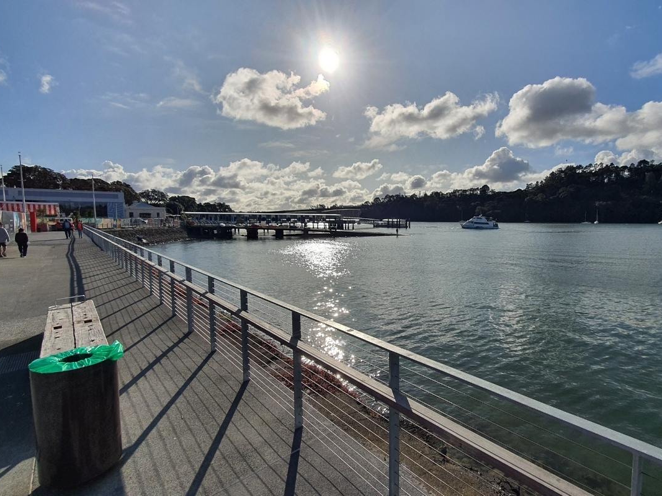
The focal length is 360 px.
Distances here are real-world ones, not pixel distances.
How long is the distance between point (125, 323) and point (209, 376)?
2887 mm

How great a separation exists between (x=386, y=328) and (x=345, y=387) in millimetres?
5956

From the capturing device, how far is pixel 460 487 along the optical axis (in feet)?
11.4

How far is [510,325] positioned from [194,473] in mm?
12789

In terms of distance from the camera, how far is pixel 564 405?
7.76m

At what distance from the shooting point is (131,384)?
3.95 metres

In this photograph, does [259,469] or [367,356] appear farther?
[367,356]

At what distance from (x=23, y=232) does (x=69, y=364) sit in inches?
682

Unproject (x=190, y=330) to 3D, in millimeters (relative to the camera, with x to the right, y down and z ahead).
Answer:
(-2224, 1314, 5662)

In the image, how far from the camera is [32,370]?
2.25 metres

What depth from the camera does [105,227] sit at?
1840 inches

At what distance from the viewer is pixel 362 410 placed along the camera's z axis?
5.33 metres

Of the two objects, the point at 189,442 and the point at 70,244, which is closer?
the point at 189,442

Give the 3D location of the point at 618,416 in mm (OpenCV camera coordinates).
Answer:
(5742, 3375, 7530)

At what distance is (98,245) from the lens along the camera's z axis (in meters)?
19.8

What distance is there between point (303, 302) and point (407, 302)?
182 inches

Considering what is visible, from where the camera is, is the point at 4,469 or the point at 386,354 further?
the point at 386,354

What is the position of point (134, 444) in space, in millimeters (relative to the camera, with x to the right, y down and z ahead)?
(-1626, 1623, 2933)

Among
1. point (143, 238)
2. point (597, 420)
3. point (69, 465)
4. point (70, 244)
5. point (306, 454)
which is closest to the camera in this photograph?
point (69, 465)

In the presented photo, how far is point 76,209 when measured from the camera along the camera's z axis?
60.5m

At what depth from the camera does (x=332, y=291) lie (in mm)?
18816

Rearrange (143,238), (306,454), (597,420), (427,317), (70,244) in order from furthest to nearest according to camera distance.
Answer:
(143,238) → (70,244) → (427,317) → (597,420) → (306,454)

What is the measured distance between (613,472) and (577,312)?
34.9ft
